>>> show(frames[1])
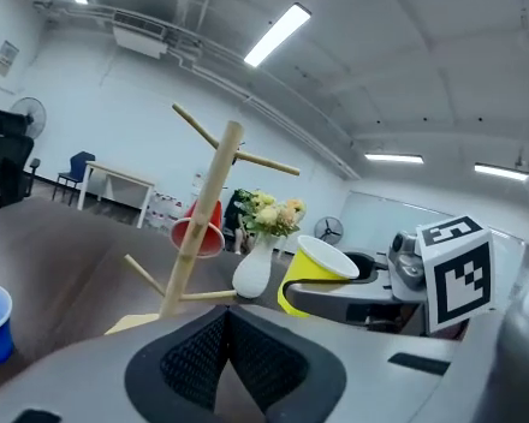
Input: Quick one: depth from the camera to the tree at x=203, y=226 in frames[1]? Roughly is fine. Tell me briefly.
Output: It's about 0.2 meters away.
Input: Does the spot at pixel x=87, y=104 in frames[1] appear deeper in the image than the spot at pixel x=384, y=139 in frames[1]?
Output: no
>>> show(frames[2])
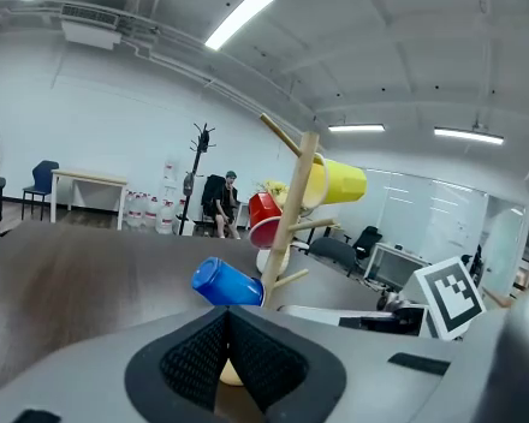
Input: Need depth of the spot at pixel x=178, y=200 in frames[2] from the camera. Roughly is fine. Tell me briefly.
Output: I'd say 3.1 meters.
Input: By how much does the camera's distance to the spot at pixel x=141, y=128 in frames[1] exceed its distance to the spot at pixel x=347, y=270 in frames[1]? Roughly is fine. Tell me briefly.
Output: That's about 2.3 meters.
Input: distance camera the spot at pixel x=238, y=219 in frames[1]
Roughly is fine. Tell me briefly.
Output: It's about 3.2 meters away.
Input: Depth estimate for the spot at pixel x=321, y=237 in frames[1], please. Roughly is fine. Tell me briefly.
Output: About 4.8 meters.
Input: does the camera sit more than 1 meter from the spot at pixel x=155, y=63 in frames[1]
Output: yes
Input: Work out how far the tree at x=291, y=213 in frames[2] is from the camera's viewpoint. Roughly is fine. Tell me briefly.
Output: Approximately 0.2 meters.
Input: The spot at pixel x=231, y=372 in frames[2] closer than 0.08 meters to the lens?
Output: no
